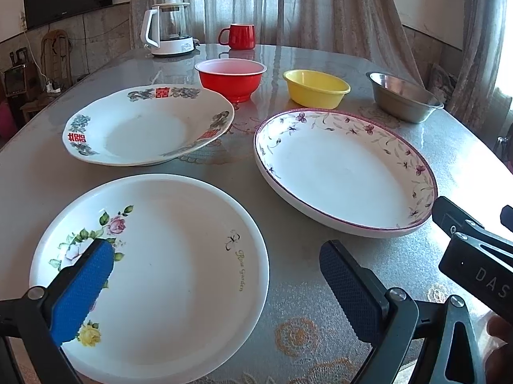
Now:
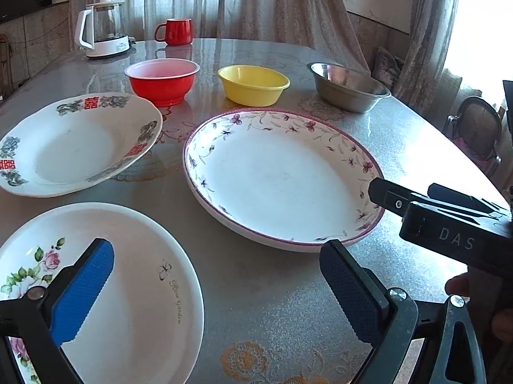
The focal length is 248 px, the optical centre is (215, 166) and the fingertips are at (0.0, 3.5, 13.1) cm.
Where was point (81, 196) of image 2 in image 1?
[150, 172]
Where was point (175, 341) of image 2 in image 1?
[234, 309]
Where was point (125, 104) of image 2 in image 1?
[196, 95]
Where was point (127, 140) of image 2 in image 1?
[198, 126]
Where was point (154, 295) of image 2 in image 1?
[219, 263]
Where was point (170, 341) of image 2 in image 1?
[230, 308]
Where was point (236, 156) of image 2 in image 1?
[301, 151]
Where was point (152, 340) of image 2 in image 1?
[211, 306]
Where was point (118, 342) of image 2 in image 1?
[176, 305]
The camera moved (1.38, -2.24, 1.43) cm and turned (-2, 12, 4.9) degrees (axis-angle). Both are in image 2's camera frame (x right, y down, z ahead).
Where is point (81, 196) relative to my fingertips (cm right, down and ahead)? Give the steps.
Same point in image 1: (150, 172)
Lens distortion: too large to triangulate
Depth ~ 20.8 cm
Right of the camera ~ -12.7 cm
Down from the camera ~ 2.8 cm
From the fingertips = (right, down, depth) - fingertips = (-12.7, 2.8, 20.8) - (0.0, 3.5, 13.1) = (-12.7, -0.7, 7.7) cm
If I closed now, would that point be between the fingertips? no
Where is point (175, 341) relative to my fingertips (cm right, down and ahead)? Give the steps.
Same point in image 1: (234, 309)
Lens distortion: too large to triangulate
Depth ~ 11.1 cm
Right of the camera ~ -2.2 cm
Down from the camera ~ 9.7 cm
From the fingertips = (right, down, depth) - fingertips = (-2.2, 9.7, 11.1) - (0.0, 3.5, 13.1) = (-2.2, 6.2, -2.0) cm
If I closed now, would that point be between the fingertips? no
